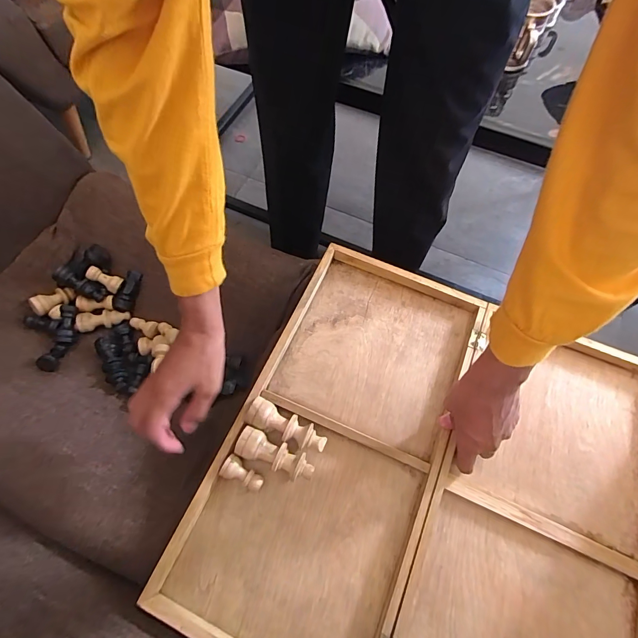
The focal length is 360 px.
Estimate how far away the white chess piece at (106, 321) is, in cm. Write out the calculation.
Opposite edges: (74, 324), (130, 315)
True span ≈ 9.8 cm
Span in pixels = sqrt((130 - 74)^2 + (324 - 315)^2) = 57 px
Distance = focal length * true span / span in pixels = 360 * 9.8 / 57 = 61.9 cm
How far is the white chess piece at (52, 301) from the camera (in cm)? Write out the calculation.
Opposite edges: (30, 308), (74, 294)
True span ≈ 7.8 cm
Span in pixels = sqrt((74 - 30)^2 + (308 - 294)^2) = 46 px
Distance = focal length * true span / span in pixels = 360 * 7.8 / 46 = 61.0 cm
